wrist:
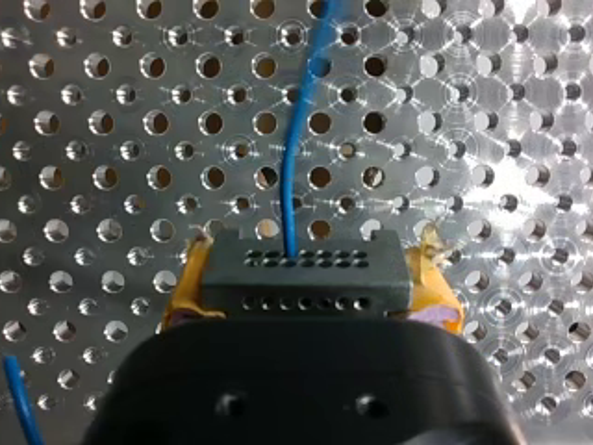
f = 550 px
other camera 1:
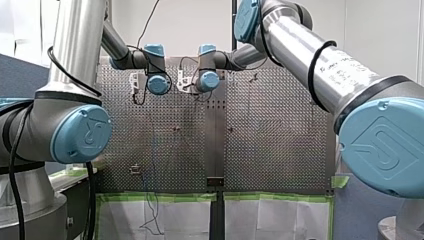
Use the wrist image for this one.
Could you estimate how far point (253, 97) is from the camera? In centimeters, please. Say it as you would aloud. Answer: twenty centimetres
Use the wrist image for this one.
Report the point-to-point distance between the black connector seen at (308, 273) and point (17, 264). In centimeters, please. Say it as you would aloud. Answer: fifteen centimetres
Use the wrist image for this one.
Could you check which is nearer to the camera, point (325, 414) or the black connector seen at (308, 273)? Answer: point (325, 414)
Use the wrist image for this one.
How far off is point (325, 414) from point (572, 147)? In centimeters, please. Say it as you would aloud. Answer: seventeen centimetres
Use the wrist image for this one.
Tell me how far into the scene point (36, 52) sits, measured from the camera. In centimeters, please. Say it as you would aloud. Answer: twenty centimetres
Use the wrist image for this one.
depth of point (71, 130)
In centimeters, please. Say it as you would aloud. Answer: twenty-one centimetres
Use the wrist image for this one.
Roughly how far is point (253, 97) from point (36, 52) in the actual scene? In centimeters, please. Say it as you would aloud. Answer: eight centimetres
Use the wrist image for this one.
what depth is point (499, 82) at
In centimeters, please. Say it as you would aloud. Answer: twenty centimetres
